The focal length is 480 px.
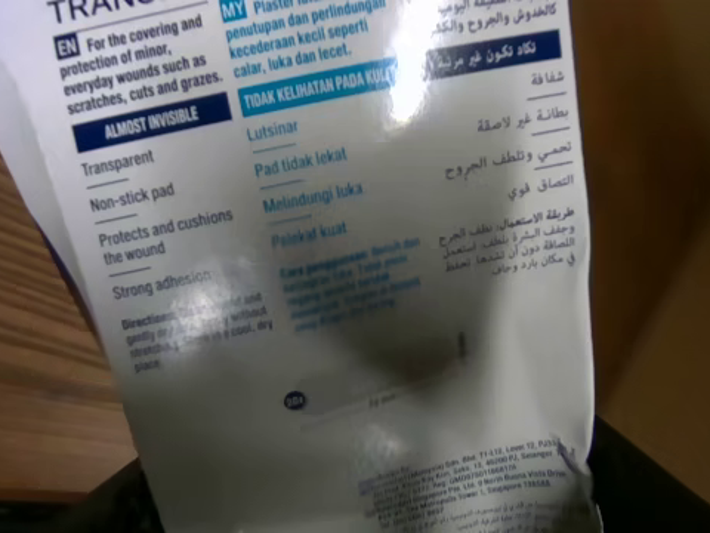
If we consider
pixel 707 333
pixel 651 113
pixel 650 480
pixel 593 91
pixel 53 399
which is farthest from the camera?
pixel 707 333

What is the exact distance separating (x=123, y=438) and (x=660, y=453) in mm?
708

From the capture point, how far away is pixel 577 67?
520 millimetres

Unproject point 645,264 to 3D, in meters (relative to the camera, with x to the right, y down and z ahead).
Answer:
(0.476, -0.004, 0.746)

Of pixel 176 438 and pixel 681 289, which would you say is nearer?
pixel 176 438

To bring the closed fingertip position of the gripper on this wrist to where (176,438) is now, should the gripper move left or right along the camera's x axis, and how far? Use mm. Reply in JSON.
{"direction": "left", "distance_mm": 33}

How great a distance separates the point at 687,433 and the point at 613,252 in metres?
0.288

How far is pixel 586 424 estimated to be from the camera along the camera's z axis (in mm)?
73

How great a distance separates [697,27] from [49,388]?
0.777 m

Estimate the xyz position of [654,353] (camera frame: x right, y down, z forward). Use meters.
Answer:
(0.490, 0.142, 0.742)

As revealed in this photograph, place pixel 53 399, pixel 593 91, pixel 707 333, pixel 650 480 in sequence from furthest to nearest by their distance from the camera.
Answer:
pixel 707 333, pixel 593 91, pixel 53 399, pixel 650 480

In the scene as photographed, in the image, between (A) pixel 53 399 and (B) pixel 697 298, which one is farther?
(B) pixel 697 298

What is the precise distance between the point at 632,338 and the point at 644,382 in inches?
3.27

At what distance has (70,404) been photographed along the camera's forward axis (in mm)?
348

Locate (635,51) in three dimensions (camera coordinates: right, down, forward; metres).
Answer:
(0.348, -0.268, 0.565)

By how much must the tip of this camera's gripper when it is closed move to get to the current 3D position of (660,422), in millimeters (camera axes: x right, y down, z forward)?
(458, 204, 594)

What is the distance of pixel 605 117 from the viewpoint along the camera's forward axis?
57.4 cm

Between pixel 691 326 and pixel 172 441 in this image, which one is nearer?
pixel 172 441

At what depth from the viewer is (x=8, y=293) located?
0.312 metres

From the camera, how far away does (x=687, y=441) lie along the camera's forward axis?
0.656 metres

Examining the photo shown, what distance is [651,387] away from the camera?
0.719 metres

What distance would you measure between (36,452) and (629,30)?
2.347ft

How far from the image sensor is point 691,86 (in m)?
0.648

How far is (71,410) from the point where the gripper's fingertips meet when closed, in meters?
0.333

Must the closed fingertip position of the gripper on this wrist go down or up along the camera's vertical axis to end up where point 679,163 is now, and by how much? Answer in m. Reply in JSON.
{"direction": "up", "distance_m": 0.196}

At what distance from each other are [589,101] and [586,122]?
24mm

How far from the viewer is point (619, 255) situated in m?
0.690
